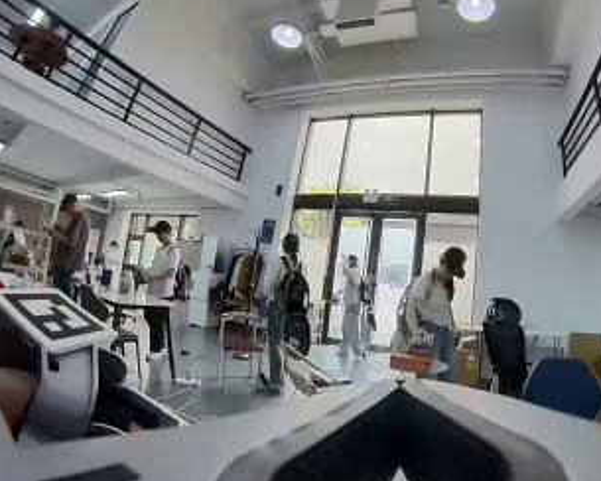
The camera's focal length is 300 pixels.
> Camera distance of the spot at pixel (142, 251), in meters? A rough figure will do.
7.87
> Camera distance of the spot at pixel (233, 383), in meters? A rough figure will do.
2.87
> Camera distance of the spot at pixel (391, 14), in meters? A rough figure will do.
3.54
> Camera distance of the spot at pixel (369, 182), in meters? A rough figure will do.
5.03
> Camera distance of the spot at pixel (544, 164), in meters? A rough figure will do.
3.27
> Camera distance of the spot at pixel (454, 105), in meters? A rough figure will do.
4.29
